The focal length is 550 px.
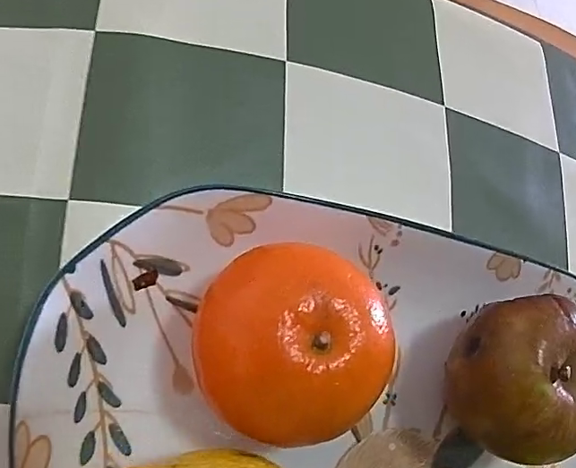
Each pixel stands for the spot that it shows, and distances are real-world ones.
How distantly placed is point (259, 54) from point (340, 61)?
3.7 cm

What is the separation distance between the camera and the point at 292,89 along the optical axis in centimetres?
22.6

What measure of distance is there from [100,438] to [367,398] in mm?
85

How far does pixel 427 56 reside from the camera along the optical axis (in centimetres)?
25.7

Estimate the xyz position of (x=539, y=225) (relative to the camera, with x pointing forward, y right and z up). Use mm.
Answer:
(258, 127, 10)

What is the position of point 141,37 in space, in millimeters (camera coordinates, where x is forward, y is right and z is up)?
(209, -55, 83)

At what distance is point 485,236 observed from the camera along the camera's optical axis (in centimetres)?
24.3

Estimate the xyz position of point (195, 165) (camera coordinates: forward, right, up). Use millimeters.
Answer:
(203, -33, 26)

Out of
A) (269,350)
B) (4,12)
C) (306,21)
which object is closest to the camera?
(269,350)

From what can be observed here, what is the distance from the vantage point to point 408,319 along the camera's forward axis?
0.686 ft

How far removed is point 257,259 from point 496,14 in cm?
23.8

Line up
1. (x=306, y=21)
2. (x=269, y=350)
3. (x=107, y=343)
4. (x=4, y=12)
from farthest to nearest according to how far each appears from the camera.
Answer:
(x=306, y=21) > (x=4, y=12) > (x=107, y=343) > (x=269, y=350)

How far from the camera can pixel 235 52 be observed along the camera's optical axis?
221 millimetres

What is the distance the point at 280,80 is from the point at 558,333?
0.14 metres

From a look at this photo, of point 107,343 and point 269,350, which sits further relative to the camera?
point 107,343

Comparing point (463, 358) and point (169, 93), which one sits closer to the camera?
point (463, 358)

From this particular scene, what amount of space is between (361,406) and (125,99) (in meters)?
0.14

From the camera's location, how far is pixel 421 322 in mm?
211

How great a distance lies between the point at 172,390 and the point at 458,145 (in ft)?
0.56

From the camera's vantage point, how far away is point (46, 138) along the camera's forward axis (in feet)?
0.61

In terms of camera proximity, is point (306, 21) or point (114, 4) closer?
point (114, 4)

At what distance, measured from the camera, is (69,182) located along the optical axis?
0.19m

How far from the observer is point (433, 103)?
251 millimetres
